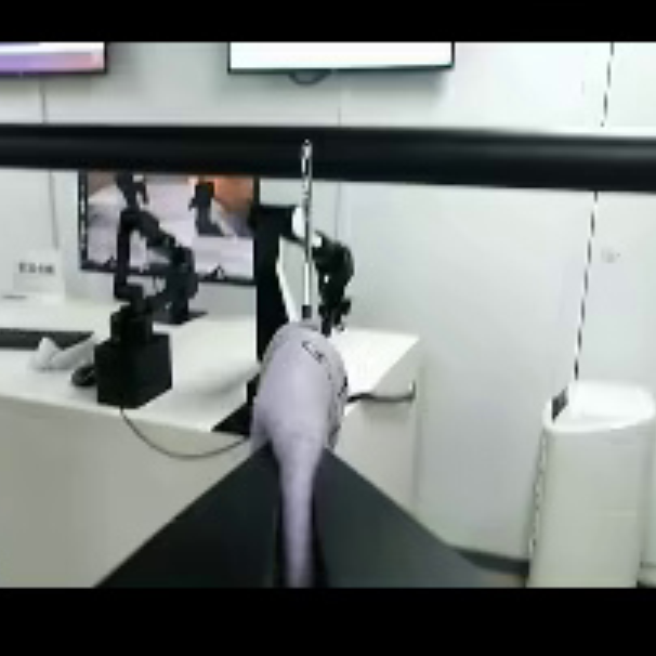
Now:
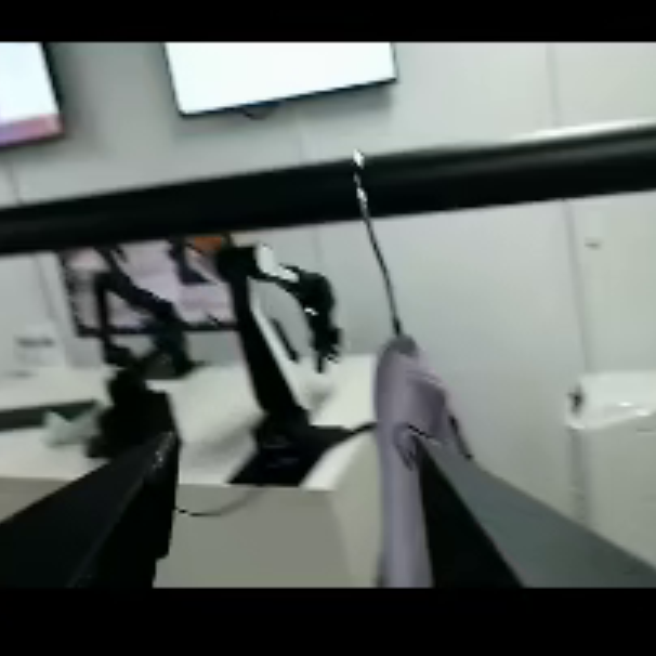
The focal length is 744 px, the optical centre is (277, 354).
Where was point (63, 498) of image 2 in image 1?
on the gripper
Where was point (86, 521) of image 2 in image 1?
on the gripper
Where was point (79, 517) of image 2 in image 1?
on the gripper
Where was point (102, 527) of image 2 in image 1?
on the gripper
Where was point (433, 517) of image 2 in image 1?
on the gripper
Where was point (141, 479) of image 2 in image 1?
on the gripper
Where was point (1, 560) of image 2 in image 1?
on the gripper
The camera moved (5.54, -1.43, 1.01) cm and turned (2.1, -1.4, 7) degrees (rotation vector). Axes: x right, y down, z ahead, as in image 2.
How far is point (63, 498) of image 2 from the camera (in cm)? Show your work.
In image 1: it moves with the camera, so can't triangulate
Estimated depth: about 15.2 cm
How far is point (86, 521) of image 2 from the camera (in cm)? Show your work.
In image 1: it moves with the camera, so can't triangulate
Estimated depth: about 14.3 cm
